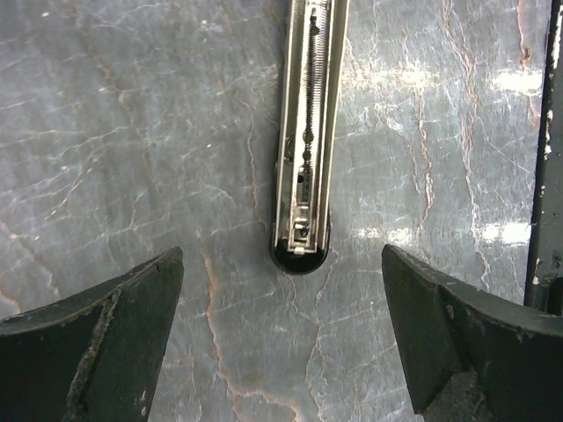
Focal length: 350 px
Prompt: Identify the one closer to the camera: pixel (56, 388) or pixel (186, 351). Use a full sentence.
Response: Between pixel (56, 388) and pixel (186, 351), the lens is nearest to pixel (56, 388).

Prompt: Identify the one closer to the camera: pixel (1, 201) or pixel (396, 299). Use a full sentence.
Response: Between pixel (1, 201) and pixel (396, 299), the lens is nearest to pixel (396, 299).

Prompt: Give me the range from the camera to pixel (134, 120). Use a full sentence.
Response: Seen from the camera, pixel (134, 120) lies at a depth of 6.5 in.

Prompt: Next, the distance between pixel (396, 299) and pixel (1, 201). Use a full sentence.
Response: In the real scene, pixel (396, 299) and pixel (1, 201) are separated by 7.2 in, point to point.

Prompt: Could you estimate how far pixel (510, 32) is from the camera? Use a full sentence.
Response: The distance from the camera to pixel (510, 32) comes out to 7.1 in.

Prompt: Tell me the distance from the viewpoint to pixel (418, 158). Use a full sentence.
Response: Pixel (418, 158) lies at roughly 7.2 in from the camera.

